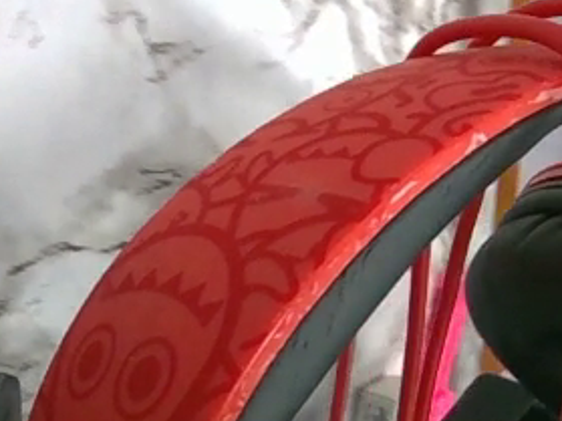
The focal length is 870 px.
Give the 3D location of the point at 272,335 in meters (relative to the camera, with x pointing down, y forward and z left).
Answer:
(0.013, 0.090, 0.001)

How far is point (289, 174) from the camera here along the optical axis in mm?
105

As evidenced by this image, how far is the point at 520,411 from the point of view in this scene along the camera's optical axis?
0.27m

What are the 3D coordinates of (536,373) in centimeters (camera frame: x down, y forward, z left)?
(3.3, 18.1, -5.0)

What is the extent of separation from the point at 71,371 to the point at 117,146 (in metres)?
0.08

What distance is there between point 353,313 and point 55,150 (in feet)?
0.26

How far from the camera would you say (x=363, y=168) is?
103 millimetres

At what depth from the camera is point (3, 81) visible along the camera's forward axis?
0.14 meters

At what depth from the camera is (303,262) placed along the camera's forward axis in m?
0.09

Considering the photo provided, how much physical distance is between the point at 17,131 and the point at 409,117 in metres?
0.07

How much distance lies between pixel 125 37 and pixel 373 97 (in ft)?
0.23

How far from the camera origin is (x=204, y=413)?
88mm

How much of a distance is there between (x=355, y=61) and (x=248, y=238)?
18.0 centimetres

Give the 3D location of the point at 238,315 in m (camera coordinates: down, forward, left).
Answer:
(0.011, 0.092, 0.005)

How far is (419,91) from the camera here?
11.5cm

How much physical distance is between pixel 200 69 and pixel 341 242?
0.11 m

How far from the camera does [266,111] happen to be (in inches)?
8.99

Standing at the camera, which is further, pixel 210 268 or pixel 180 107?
pixel 180 107

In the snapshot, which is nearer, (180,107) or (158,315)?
(158,315)

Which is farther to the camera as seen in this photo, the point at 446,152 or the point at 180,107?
the point at 180,107

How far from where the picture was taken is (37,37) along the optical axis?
148 millimetres
